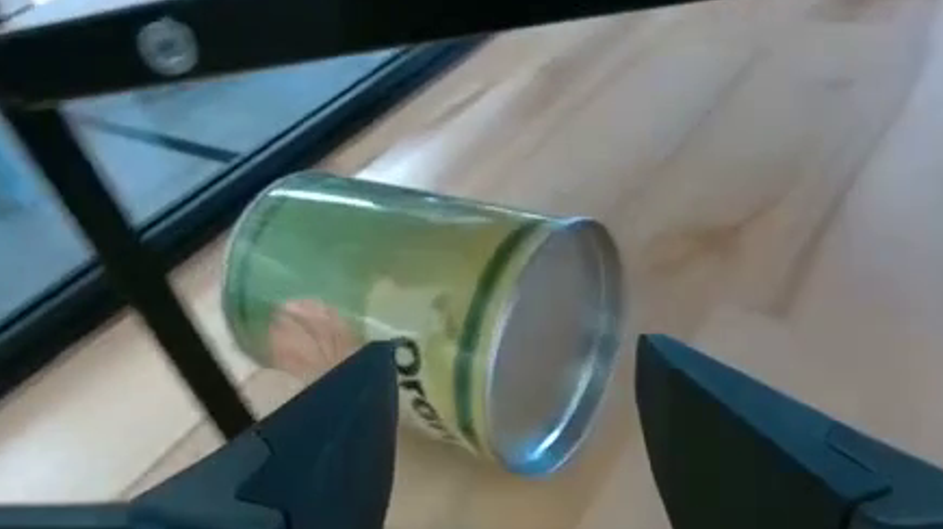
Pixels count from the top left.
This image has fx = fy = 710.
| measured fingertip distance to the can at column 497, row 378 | 58mm |
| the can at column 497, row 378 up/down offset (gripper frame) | down 31mm |
